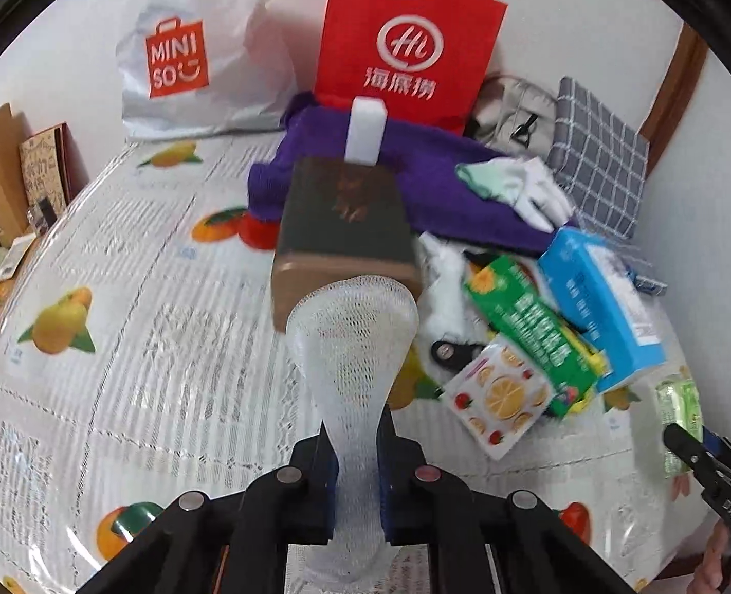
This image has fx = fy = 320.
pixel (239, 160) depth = 31.5 centimeters
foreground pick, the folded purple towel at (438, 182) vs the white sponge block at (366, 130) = the white sponge block
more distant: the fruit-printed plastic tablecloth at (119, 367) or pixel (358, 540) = the fruit-printed plastic tablecloth at (119, 367)
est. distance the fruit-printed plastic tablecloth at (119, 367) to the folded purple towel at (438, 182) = 36.3 centimeters
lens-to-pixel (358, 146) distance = 28.7 centimeters
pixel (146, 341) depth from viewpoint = 16.7 centimeters
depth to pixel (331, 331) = 10.6 centimeters
